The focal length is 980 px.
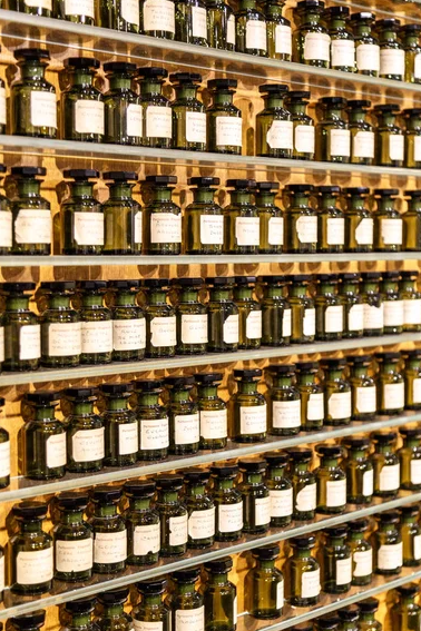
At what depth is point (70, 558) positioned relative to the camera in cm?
204

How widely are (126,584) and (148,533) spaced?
14cm

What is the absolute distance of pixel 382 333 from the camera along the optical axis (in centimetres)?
266

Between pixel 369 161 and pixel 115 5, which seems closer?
pixel 115 5

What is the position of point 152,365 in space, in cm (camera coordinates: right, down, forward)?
(-12, 11, 209)

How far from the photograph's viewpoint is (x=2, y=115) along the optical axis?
6.11ft

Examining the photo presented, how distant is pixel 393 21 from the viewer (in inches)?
102

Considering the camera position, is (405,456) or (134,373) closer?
(134,373)

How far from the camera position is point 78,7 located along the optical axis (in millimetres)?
1948

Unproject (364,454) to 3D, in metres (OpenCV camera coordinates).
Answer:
(0.41, 0.37, 2.64)

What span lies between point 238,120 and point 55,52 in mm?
438

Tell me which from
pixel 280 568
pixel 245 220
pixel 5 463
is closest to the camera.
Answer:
pixel 5 463

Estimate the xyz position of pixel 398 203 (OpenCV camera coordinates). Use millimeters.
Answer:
(561, -337, 2942)

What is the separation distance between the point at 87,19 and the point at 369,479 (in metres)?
1.40

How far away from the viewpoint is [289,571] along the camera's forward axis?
99.2 inches

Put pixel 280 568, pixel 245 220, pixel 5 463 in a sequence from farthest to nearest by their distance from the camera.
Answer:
pixel 280 568, pixel 245 220, pixel 5 463

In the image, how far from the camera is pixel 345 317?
8.34 feet

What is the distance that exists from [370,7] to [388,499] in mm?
1334

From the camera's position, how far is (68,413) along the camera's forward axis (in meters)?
2.08

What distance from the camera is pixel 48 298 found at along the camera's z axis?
2006mm

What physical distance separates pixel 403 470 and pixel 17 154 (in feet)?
4.71

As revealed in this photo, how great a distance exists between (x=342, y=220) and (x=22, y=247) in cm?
92
